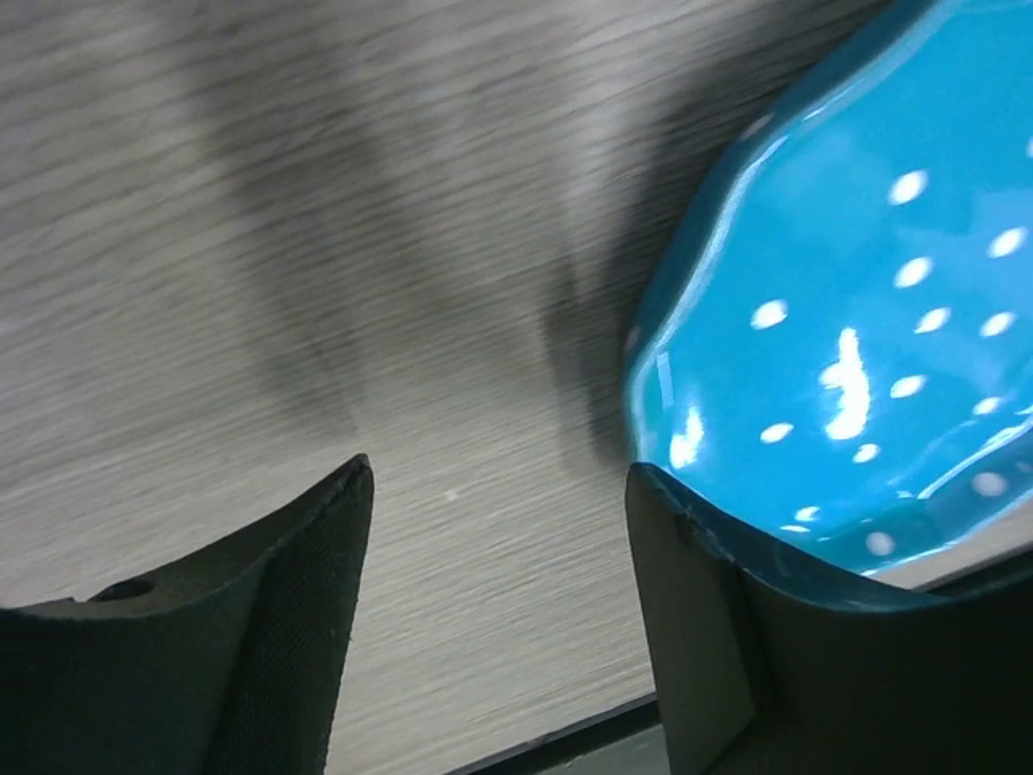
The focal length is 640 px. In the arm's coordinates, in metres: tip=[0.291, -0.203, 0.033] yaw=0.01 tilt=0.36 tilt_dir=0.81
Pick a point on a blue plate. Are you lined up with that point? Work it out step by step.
Blue plate: at (830, 375)
Spot straight below the gripper: (483, 413)
Offset right in the picture ≈ 0.098 m
Offset up in the picture ≈ 0.001 m
Picture right, in the arm's axes = (cos(yaw), sin(yaw)) = (cos(0.01), sin(0.01)) = (1.000, 0.010)
Picture up, in the arm's axes = (-sin(yaw), cos(yaw)) = (-0.010, 1.000)
Move = offset right · picture right + offset up · picture up = 0.098 · (1.000, 0.010) + 0.001 · (-0.010, 1.000) = (0.098, 0.002) m
Target = tip + move = (0.291, -0.203) + (0.098, 0.002) = (0.389, -0.201) m
Distance to move = √(0.098² + 0.002²) = 0.098 m
Lined up (within 0.02 m)? 0.098 ≥ 0.02, so no
